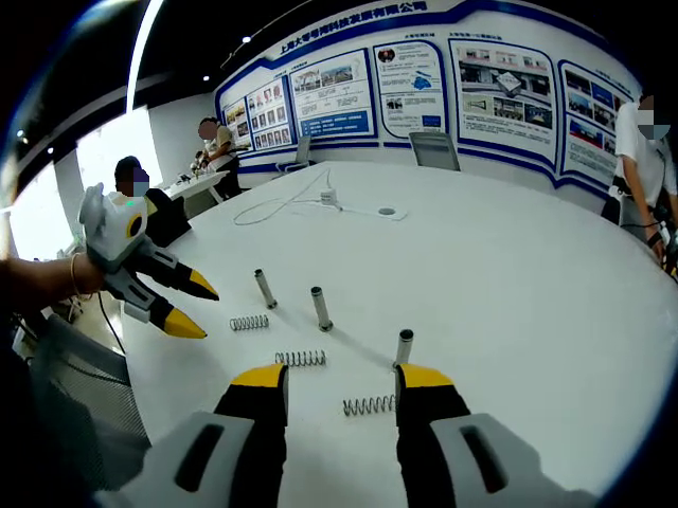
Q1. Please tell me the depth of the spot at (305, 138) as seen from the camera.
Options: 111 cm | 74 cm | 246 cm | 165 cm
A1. 246 cm

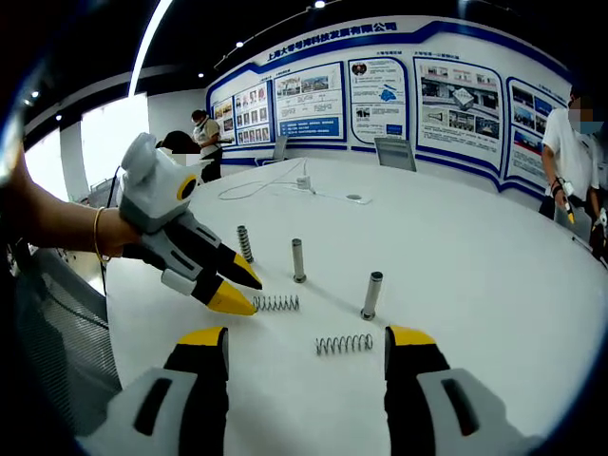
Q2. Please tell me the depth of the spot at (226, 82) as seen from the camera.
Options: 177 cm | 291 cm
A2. 291 cm

